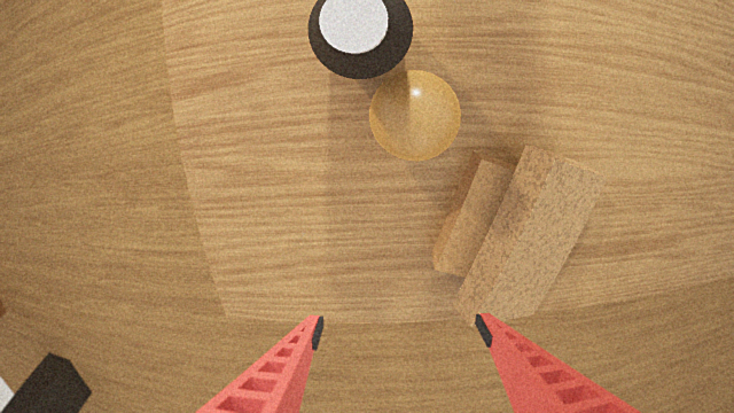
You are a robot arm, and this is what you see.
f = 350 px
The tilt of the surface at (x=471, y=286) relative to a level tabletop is 66 degrees.
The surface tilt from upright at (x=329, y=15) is 90 degrees.
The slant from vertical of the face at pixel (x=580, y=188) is 66 degrees.
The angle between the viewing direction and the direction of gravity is 24 degrees.
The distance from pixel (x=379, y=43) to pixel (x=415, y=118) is 3 in.
